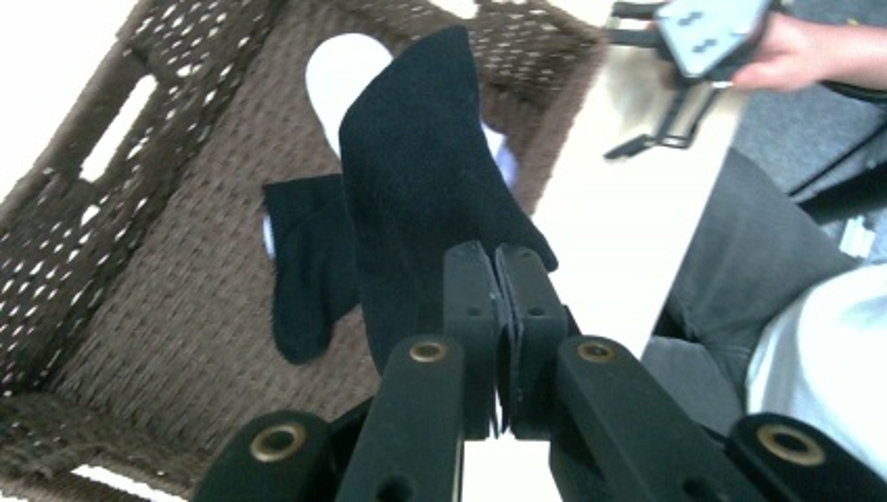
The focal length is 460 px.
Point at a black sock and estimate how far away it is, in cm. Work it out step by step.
Position in the image: (314, 287)
Endpoints: (308, 179), (317, 357)
Apparent span = √((317 - 308)² + (357 - 179)²) = 178 px
Physical span ≈ 14.2 cm
Depth = focal length · physical span / apparent span = 460 · 14.2 / 178 = 36.7 cm
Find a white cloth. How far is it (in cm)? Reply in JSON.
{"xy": [816, 371], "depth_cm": 44.5}
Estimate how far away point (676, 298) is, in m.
0.575
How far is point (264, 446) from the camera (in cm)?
5.5
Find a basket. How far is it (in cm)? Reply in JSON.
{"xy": [145, 367], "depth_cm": 34.1}
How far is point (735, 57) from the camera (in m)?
0.336
